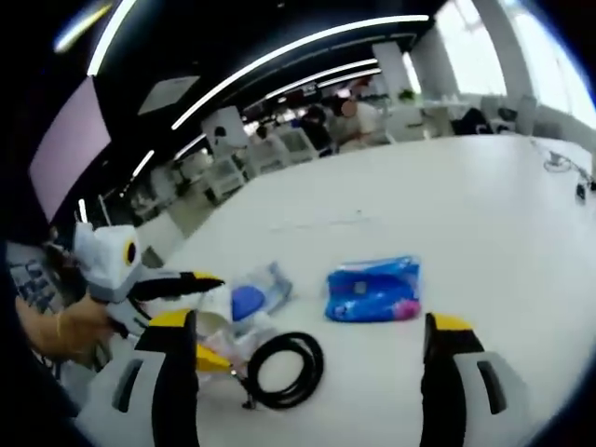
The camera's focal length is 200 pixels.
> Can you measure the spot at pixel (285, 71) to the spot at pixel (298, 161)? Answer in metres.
3.95 metres.
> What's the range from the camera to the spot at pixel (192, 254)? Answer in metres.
0.60 metres.
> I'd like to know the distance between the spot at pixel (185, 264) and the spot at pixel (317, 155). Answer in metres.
1.91 metres.
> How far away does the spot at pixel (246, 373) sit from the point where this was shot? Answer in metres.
0.20 metres.
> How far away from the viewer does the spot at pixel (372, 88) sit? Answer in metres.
4.25 metres.
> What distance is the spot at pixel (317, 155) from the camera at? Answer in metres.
2.14 metres.
